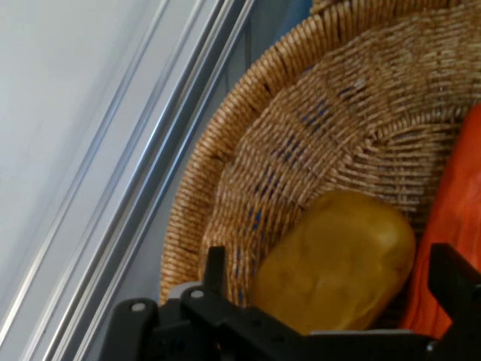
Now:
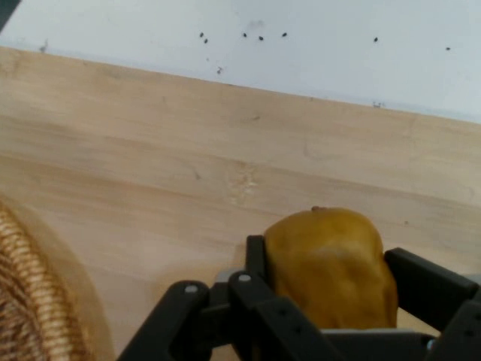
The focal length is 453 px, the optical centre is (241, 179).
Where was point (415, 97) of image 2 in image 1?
out of view
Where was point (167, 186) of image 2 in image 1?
out of view
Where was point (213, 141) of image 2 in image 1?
out of view
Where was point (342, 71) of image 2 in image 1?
out of view
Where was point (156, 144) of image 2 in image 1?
out of view
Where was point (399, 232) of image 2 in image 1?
out of view
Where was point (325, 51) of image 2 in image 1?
out of view
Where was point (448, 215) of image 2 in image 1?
out of view
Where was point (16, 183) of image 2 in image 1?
out of view
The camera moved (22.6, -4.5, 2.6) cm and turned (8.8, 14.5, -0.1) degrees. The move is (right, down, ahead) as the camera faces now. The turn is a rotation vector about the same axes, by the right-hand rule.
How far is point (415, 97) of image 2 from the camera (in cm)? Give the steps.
Same point in image 1: out of view, so can't triangulate
Depth ≈ 26.3 cm
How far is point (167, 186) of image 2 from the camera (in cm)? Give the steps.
Same point in image 1: out of view, so can't triangulate
Depth ≈ 24.8 cm
